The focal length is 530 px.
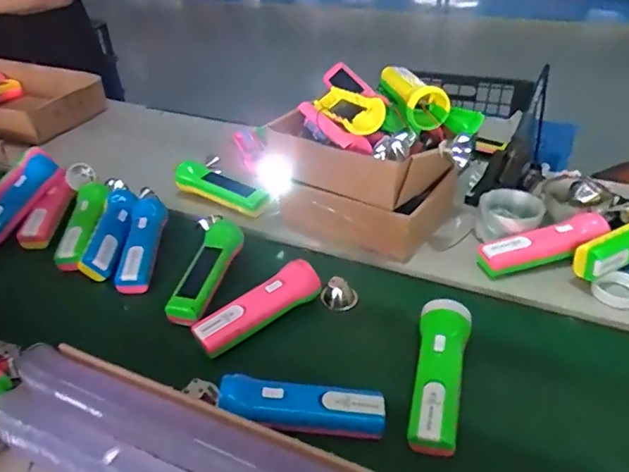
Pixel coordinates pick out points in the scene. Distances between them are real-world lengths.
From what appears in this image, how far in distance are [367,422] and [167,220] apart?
0.46m

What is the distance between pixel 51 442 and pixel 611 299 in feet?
2.06

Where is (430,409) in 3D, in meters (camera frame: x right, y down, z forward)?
(0.107, 0.161, 0.504)

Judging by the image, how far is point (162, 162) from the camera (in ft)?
4.16

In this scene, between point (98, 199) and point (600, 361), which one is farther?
point (98, 199)

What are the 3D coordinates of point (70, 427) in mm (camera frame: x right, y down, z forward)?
(-225, 176, 478)

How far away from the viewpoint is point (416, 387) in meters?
0.53

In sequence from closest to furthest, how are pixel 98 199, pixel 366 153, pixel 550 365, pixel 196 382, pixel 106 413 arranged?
pixel 106 413, pixel 196 382, pixel 550 365, pixel 366 153, pixel 98 199

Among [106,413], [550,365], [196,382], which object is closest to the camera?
[106,413]

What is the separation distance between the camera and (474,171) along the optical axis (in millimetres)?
971

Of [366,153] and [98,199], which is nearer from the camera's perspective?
[366,153]

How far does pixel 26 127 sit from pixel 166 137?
0.31 meters

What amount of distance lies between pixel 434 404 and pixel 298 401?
5.00 inches

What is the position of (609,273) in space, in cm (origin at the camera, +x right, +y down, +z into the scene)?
(35.3, 4.5, 66.6)

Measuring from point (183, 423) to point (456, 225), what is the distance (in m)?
0.48

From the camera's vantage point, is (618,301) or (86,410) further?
(618,301)

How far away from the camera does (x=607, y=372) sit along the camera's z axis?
0.60m

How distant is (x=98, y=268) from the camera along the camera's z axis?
68.3 centimetres

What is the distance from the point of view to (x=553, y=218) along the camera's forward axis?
745 millimetres

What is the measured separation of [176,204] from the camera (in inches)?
33.02

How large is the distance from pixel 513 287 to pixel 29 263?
0.71m

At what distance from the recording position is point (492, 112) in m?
1.60

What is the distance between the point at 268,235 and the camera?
2.533 feet
